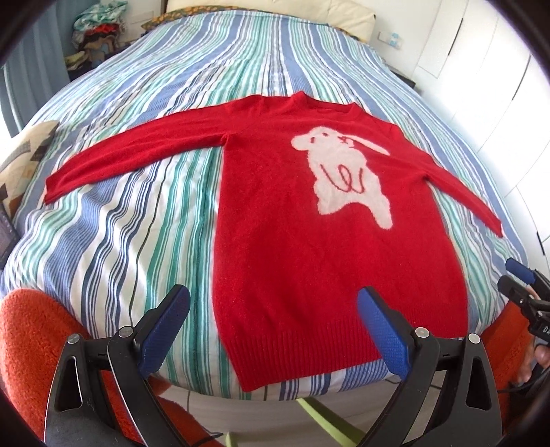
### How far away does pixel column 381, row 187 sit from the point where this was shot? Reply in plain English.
Pixel column 381, row 187 has a depth from the camera of 29.0 cm.

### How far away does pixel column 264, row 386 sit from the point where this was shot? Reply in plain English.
Pixel column 264, row 386 has a depth from the camera of 14.9 cm.

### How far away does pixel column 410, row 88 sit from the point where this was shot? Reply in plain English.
Pixel column 410, row 88 has a depth from the camera of 79.0 cm.

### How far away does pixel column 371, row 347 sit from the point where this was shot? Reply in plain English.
Pixel column 371, row 347 has a depth from the camera of 16.1 cm.

